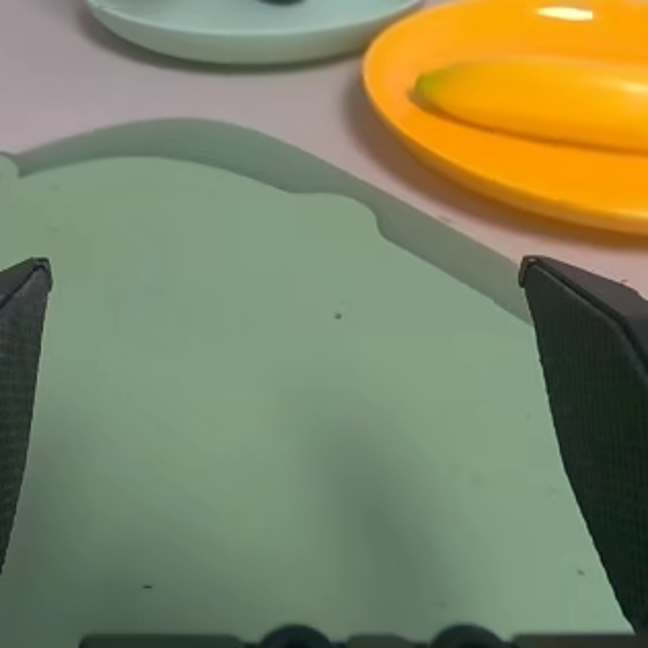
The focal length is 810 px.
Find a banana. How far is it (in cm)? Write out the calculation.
Pixel: (556, 99)
Endpoints: (613, 64), (614, 148)
Apparent size = √((614 − 613)² + (148 − 64)²) = 84 px
Real size ≈ 3.3 cm
Distance = focal length × real size ÷ apparent size = 810 × 3.3 ÷ 84 = 31.8 cm
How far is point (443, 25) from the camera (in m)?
0.40
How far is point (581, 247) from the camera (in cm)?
28.4
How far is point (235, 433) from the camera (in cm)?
21.9
